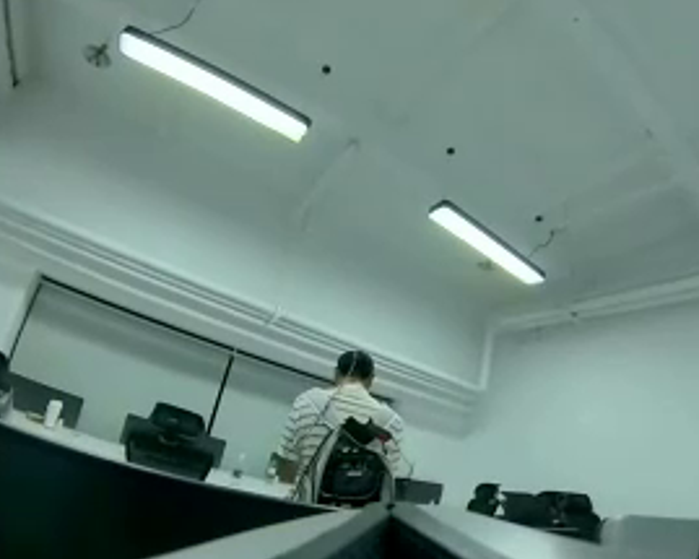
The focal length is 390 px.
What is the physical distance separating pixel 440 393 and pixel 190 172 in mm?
3080

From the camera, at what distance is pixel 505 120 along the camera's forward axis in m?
2.460

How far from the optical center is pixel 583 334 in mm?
3301

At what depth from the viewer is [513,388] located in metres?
3.672

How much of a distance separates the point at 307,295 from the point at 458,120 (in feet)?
6.036

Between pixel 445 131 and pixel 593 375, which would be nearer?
pixel 445 131

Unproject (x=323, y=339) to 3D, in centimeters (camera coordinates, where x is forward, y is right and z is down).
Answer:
(323.9, -22.0, 49.8)

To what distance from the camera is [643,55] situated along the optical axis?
1.699m

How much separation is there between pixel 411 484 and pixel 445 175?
284.4cm

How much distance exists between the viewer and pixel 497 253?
2781 mm

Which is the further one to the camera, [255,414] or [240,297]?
[255,414]

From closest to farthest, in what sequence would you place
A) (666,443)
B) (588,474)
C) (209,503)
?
(209,503) < (666,443) < (588,474)

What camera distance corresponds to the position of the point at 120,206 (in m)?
2.903

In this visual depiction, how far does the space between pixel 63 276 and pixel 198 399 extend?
1.504 metres

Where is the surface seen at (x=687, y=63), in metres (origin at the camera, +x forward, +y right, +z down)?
(1.610, 1.847, -1.256)

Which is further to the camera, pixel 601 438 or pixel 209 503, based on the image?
pixel 601 438

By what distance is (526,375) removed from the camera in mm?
3610

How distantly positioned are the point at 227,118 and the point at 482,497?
3.739 m

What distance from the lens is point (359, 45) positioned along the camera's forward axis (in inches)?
88.92

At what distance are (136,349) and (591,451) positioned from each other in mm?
3939

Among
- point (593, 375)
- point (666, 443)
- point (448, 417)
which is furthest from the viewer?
point (448, 417)

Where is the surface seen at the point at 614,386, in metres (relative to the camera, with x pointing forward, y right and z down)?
(2.850, 2.266, 0.893)

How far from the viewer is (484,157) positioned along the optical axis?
9.138 ft
